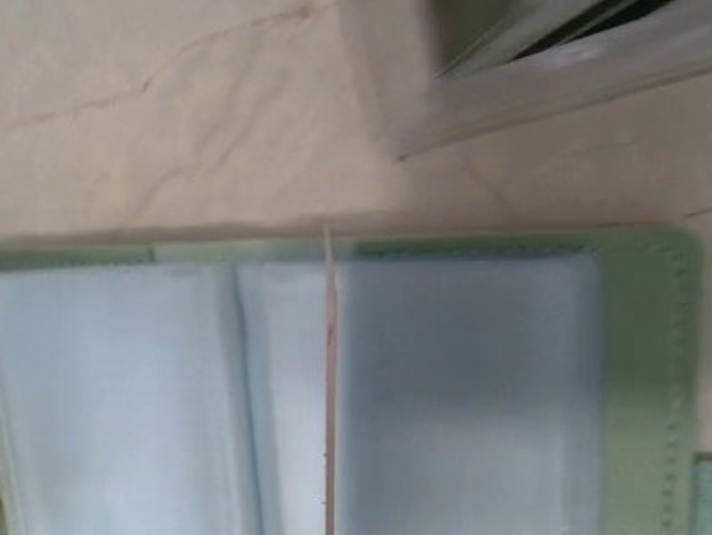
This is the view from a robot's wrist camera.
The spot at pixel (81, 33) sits 14.9 centimeters from the camera.
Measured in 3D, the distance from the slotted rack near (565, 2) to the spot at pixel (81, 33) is 11.0 centimeters.
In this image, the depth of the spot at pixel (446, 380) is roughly 13.8 centimeters.
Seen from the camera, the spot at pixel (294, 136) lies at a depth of 13.9 centimeters.
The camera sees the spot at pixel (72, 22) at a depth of 14.9 centimeters.
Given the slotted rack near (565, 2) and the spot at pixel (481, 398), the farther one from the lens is the spot at pixel (481, 398).
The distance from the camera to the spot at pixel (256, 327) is 14.7 centimeters.
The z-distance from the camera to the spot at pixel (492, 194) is 13.0 centimeters.
